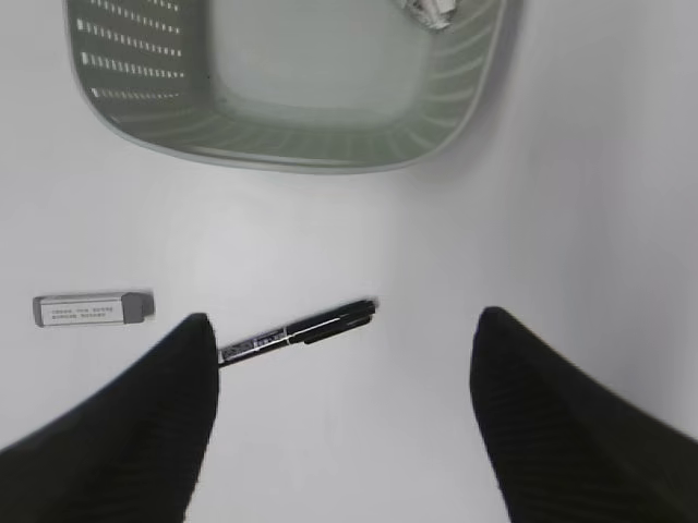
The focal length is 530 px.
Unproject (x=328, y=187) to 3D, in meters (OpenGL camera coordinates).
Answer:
(-0.012, 0.029, -0.283)

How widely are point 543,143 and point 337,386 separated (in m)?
0.172

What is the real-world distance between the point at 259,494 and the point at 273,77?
0.237 meters

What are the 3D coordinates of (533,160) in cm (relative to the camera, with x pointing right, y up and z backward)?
(9.4, 4.2, -27.8)

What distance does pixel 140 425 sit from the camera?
80 mm

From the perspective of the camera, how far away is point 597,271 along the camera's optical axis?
288 mm

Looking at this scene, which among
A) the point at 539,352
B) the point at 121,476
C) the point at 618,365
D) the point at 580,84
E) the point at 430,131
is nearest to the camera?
the point at 121,476

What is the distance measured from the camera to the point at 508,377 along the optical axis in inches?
3.87

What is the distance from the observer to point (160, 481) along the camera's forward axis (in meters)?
0.089

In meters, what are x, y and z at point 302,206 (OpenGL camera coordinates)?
(-0.026, 0.019, -0.286)

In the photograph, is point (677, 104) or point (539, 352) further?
point (677, 104)

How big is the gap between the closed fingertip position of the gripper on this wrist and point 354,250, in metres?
0.170

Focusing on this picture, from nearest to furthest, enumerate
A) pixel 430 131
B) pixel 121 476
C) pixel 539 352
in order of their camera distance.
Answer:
1. pixel 121 476
2. pixel 539 352
3. pixel 430 131

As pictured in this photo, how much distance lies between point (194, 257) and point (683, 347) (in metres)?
0.271

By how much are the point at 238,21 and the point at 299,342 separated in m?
0.172

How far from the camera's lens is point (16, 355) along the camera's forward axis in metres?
0.305

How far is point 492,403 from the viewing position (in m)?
0.107

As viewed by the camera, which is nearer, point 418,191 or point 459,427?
point 418,191

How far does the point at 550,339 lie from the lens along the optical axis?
0.296 meters

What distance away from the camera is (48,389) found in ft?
1.012

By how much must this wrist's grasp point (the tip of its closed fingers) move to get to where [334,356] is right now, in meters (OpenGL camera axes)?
(-0.008, -0.039, -0.180)

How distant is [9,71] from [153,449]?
0.268 metres

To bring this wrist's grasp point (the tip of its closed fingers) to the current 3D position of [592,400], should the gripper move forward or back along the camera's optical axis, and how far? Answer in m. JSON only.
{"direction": "back", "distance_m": 0.039}

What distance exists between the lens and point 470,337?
11.69 inches

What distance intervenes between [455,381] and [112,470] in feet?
0.829

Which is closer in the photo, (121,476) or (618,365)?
(121,476)

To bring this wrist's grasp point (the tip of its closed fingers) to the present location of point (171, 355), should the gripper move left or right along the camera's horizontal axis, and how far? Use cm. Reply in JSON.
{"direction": "left", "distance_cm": 3.1}
